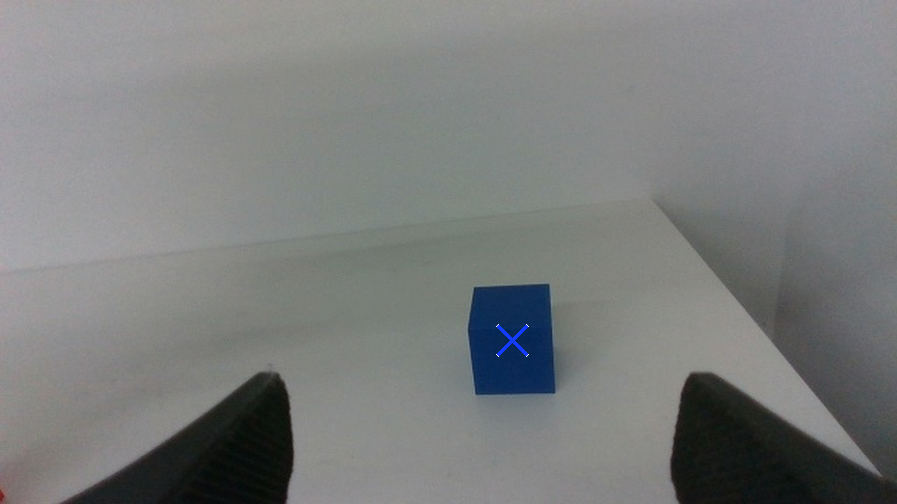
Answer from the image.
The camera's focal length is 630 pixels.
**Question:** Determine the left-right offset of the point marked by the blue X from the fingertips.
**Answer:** Right: 3.1 cm

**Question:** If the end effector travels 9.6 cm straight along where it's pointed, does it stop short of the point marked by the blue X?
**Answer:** Yes

